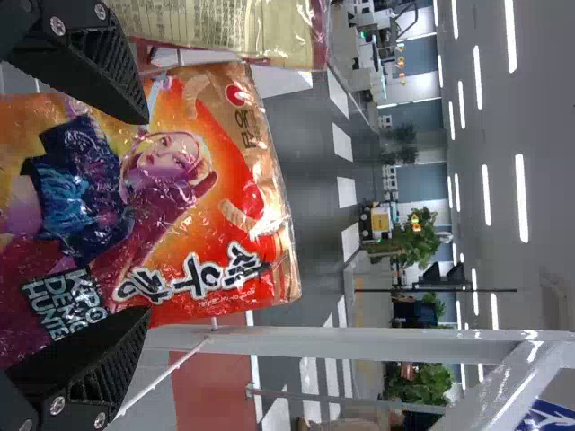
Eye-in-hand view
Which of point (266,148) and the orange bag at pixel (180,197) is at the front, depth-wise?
orange bag at pixel (180,197)
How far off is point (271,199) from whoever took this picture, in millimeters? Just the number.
236
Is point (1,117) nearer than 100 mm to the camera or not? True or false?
false
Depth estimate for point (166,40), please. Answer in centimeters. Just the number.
21.0
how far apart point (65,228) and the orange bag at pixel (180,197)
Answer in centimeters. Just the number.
5.9
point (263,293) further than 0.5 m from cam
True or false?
false
